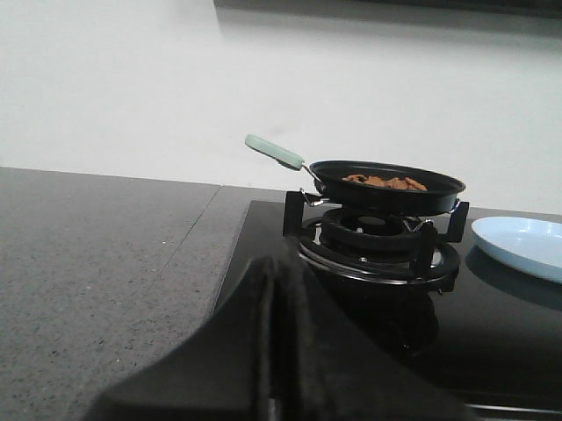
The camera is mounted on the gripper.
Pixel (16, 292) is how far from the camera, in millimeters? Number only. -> 348
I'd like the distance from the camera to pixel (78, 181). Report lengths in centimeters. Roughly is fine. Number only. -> 70
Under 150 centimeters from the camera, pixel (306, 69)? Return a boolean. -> true
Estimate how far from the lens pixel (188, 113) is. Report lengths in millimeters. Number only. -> 727
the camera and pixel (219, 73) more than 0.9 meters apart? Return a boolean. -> false
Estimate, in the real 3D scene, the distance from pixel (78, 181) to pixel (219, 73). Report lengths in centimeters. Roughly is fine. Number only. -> 29
